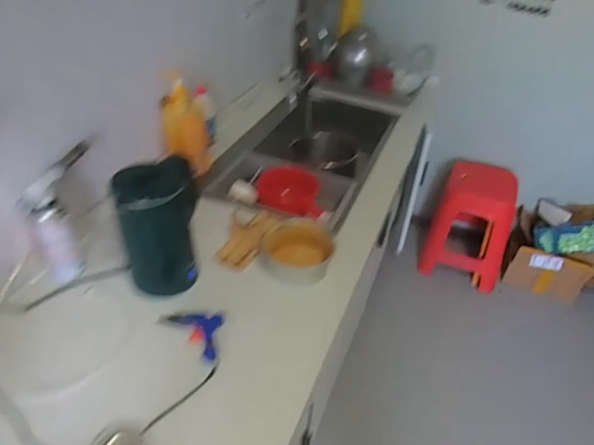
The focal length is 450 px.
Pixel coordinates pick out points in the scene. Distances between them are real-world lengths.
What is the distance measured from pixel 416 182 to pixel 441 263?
48.4cm

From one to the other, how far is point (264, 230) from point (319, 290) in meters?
0.194

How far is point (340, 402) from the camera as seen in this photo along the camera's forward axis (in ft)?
5.231

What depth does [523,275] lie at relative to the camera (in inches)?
81.46

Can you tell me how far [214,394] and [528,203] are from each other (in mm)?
2139

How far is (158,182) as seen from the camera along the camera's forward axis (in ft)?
2.892

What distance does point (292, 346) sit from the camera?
90.0 centimetres

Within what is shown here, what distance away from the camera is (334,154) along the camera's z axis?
145.3cm

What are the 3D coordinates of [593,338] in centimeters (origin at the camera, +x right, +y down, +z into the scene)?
(135.0, 53.0, 194.5)

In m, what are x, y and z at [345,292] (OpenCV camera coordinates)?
(0.112, 0.159, 1.019)

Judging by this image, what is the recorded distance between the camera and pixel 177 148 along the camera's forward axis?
1260mm

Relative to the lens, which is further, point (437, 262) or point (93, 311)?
point (437, 262)

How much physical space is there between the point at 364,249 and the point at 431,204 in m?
1.209

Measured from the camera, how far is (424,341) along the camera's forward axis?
206.3 centimetres

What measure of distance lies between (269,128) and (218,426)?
1.079m

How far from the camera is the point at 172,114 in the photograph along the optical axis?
1231 millimetres

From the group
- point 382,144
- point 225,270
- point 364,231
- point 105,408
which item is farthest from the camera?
point 382,144

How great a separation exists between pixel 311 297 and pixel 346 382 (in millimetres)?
761

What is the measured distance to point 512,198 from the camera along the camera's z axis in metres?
1.888

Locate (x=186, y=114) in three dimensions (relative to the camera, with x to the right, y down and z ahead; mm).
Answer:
(-298, -294, 1254)

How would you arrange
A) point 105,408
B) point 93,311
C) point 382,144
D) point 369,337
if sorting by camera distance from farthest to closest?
1. point 369,337
2. point 382,144
3. point 93,311
4. point 105,408

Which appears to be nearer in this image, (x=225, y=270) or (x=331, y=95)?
(x=225, y=270)

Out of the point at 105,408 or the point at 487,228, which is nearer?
the point at 105,408
